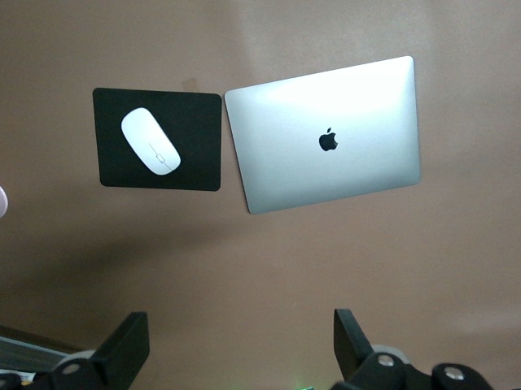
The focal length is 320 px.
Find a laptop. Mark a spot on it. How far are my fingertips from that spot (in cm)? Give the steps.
Where the fingertips would meet: at (243, 317), depth: about 16.4 cm
Laptop: at (328, 136), depth: about 52.2 cm
Ahead = object depth - fingertip depth = 52.2 - 16.4 = 35.8 cm
Right of the fingertips: about 11.9 cm
Down from the fingertips: about -16.6 cm
Total distance = sqrt(ahead^2 + right^2 + down^2) = sqrt(35.8^2 + 11.9^2 + (-16.6)^2) = 41.2 cm
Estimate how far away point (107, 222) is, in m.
0.560
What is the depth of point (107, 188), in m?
0.543
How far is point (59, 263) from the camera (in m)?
0.579
